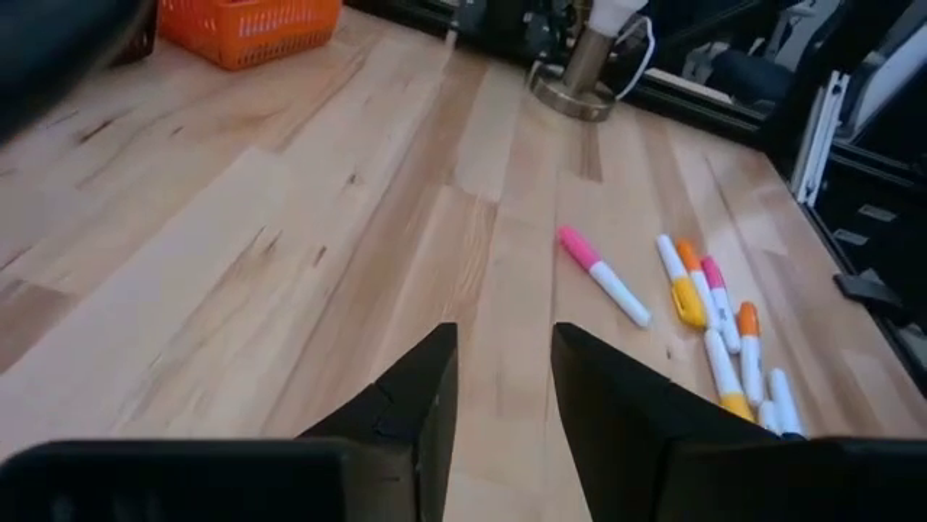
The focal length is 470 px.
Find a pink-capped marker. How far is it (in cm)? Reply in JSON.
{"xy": [574, 244], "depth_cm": 32.4}
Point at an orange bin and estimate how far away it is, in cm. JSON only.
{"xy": [242, 34], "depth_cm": 36.2}
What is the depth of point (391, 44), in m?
0.506
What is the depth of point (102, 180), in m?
0.259
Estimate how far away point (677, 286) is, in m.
0.325
